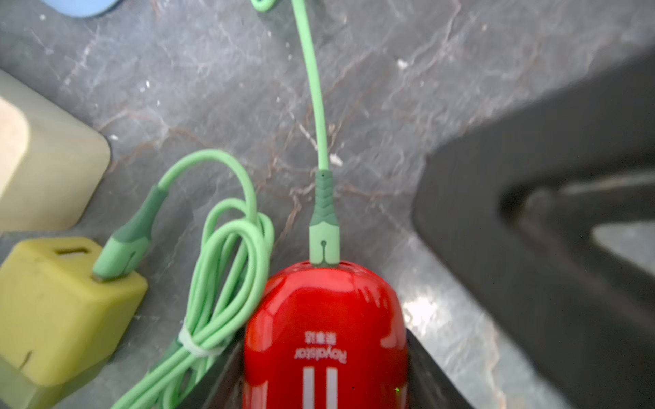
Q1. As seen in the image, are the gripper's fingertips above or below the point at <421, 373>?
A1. Above.

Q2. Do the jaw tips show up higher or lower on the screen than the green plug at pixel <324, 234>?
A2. Lower.

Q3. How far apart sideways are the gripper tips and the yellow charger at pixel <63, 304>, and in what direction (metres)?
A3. left: 0.091

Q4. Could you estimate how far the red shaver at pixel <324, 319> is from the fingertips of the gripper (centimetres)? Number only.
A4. 3.5

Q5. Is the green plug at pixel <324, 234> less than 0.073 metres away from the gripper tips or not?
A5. Yes.

